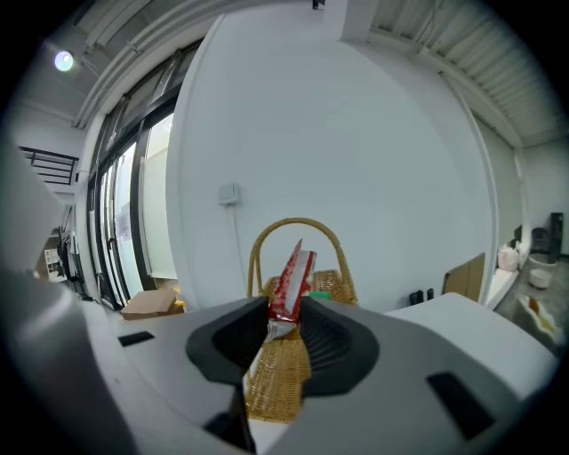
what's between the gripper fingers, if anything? a red and white packet
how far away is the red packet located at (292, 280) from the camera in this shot Roughly 11.8 cm.
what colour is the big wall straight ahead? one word White
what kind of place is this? It's an indoor room with white walls and tall dark-framed windows or doors on the left.
